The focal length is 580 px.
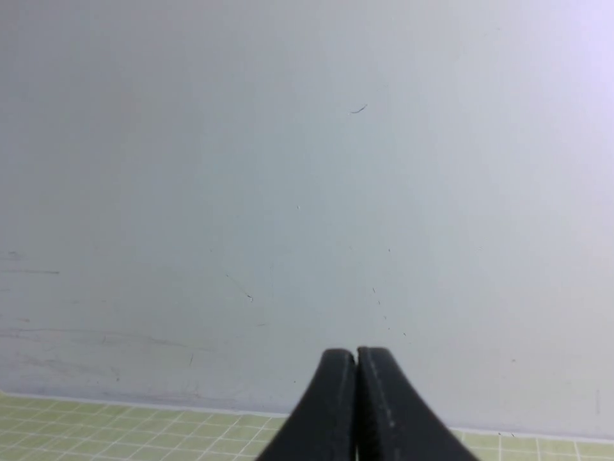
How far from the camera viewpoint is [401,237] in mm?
813

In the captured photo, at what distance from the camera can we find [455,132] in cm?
77.0

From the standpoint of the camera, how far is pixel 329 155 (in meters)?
0.831

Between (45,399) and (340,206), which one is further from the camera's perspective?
(45,399)

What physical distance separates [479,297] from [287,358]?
308mm

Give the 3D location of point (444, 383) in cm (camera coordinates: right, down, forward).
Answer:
(19.8, 21.9, 82.0)

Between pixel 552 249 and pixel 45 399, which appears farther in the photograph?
pixel 45 399

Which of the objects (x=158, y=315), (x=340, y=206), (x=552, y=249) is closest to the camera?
(x=552, y=249)

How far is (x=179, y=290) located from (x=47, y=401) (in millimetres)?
321

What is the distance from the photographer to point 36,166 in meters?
0.990

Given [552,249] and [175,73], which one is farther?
[175,73]

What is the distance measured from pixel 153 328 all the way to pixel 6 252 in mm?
302

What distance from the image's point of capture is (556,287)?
755 millimetres

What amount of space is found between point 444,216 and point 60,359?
709 mm

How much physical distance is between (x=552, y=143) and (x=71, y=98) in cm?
72.8

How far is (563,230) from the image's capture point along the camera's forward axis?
29.26 inches

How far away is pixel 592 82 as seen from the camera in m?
0.711

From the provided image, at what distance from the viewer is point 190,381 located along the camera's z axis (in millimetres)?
961

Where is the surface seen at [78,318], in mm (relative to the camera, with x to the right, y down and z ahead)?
(-388, 150, 1013)

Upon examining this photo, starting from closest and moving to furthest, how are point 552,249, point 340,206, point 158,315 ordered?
point 552,249, point 340,206, point 158,315

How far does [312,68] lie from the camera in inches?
32.31

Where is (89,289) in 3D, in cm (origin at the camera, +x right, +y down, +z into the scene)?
(-36.4, 9.9, 99.7)

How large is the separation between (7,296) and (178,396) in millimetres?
361
